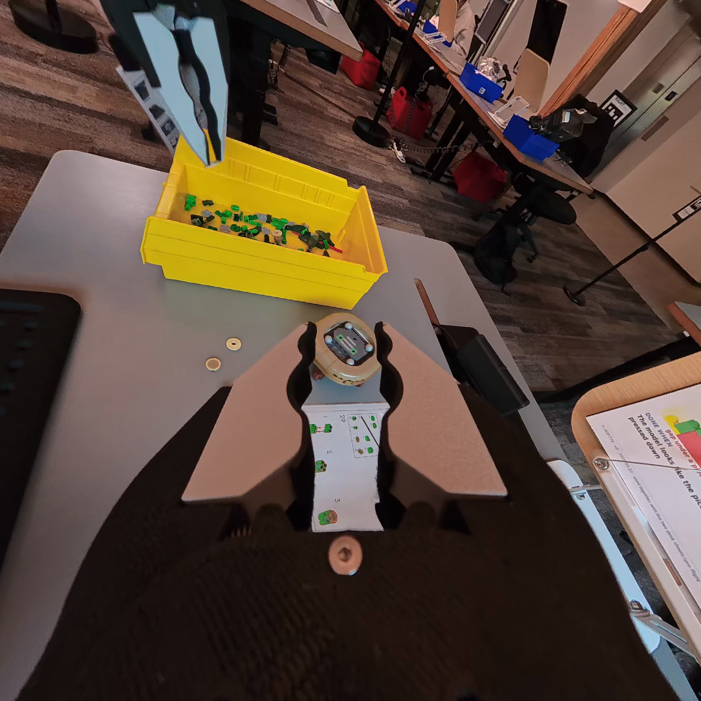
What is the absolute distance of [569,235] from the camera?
3.77m

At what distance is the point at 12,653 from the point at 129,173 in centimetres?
55.4

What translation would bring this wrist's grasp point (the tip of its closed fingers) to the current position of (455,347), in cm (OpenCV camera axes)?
(19.0, 0.8, 37.3)

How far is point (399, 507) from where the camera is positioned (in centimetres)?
32.9

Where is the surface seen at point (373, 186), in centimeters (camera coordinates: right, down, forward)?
(18.3, -131.9, 236.4)

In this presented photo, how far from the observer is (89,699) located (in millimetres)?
37

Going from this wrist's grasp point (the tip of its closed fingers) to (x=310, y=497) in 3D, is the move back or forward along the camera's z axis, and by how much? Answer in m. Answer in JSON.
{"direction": "forward", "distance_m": 0.153}

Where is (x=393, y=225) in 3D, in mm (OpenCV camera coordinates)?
(314, -912, 2150)

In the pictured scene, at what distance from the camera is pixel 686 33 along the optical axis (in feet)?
13.35

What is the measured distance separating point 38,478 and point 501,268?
248.5 cm

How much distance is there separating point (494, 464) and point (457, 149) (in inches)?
130.39

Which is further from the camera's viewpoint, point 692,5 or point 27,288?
point 692,5

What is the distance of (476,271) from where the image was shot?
2267 mm

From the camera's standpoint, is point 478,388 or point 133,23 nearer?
point 133,23

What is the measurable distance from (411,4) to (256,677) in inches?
199.12

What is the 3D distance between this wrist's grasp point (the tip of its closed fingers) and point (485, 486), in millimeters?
103

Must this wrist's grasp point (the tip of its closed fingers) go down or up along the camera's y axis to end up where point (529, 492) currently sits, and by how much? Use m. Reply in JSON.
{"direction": "down", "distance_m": 0.044}

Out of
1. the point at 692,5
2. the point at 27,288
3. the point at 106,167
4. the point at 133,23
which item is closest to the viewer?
the point at 133,23

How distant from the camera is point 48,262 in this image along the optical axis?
13.16 inches

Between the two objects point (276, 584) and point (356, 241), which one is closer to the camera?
point (276, 584)

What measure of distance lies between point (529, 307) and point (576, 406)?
2.29 m

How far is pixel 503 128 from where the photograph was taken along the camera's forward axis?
74.61 inches

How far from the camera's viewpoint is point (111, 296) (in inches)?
13.46

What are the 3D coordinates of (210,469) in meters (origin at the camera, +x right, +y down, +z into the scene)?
(-0.032, 0.028, 0.068)

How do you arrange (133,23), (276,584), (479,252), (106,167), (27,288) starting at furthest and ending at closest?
(479,252) > (106,167) > (27,288) > (133,23) > (276,584)

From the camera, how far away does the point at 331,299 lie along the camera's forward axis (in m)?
0.45

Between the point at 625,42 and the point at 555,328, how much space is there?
2.23 metres
